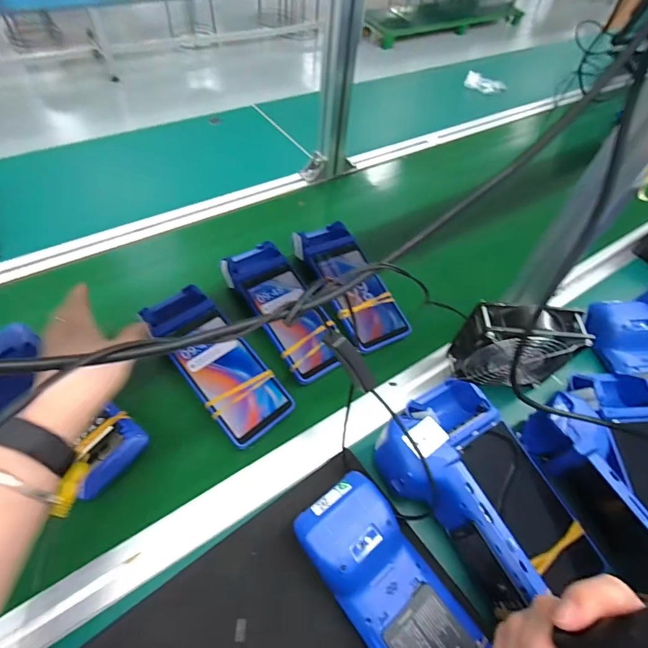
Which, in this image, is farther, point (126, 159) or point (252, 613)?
point (126, 159)

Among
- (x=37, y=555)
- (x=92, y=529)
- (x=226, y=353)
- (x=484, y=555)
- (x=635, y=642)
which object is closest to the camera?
(x=635, y=642)

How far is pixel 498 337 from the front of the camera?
40.3 cm

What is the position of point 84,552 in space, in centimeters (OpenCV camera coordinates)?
(-22.3, 21.2, 35.3)

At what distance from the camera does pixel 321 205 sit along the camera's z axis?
765 millimetres

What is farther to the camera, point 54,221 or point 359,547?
point 54,221

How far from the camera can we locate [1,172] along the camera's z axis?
2.105ft

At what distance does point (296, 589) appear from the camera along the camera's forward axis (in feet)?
1.113

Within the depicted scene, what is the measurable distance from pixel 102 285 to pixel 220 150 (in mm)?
439

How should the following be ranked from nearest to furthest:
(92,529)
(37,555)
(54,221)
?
(37,555) → (92,529) → (54,221)

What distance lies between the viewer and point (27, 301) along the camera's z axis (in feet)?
1.841

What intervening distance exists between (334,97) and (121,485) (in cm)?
62.1

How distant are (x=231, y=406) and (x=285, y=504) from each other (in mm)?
119

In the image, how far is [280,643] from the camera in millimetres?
321

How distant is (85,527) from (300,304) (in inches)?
12.36

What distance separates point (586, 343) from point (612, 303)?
173 mm

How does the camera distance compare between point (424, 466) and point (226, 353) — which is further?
point (226, 353)

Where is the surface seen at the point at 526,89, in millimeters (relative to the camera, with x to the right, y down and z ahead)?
(605, -702, 1142)

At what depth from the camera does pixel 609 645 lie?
0.569ft

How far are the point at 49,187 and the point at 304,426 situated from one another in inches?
26.01

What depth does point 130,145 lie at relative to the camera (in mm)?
773

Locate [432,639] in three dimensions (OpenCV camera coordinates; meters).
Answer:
(0.088, 0.257, 0.310)

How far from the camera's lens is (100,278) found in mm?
598
